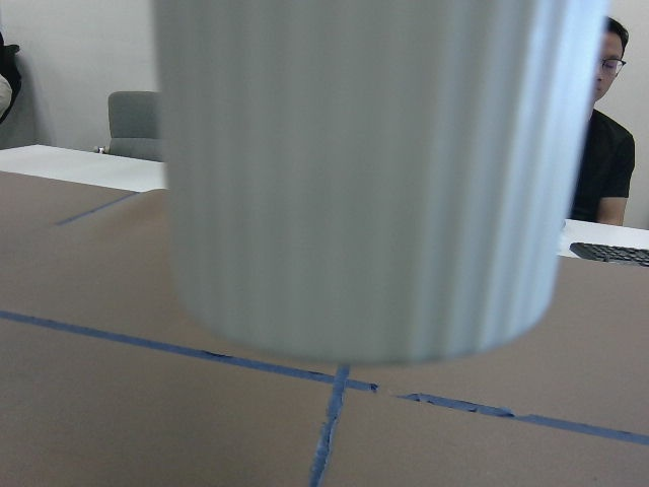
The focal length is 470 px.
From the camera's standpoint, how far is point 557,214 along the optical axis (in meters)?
0.142

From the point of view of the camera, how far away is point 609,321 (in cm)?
50.1

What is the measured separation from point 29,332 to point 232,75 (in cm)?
35.3

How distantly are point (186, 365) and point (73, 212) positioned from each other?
1.348 ft

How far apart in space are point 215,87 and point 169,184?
0.119 ft

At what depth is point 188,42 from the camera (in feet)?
0.401

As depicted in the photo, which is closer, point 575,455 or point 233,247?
point 233,247

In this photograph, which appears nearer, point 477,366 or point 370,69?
point 370,69

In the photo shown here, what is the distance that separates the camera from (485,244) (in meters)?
0.131

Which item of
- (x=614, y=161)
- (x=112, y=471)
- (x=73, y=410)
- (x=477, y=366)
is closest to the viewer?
(x=112, y=471)

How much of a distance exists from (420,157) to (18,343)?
0.367 metres

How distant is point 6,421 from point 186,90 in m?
0.267

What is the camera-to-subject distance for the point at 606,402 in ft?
1.193

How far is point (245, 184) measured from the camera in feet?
0.412

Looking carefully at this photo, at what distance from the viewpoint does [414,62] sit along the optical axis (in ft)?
0.366

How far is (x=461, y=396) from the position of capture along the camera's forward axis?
13.89 inches

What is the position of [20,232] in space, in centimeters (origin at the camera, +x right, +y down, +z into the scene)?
(-36.8, -1.1, 56.5)

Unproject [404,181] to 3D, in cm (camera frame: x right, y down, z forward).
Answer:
(2.0, -1.6, 12.0)

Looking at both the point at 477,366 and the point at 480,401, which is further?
the point at 477,366

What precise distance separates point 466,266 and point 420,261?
0.015 meters

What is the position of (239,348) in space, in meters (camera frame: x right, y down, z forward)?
(-0.070, 0.087, 0.384)

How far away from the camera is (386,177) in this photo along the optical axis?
0.120 meters

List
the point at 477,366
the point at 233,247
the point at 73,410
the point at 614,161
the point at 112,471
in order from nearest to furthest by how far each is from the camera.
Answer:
the point at 233,247 < the point at 112,471 < the point at 73,410 < the point at 477,366 < the point at 614,161
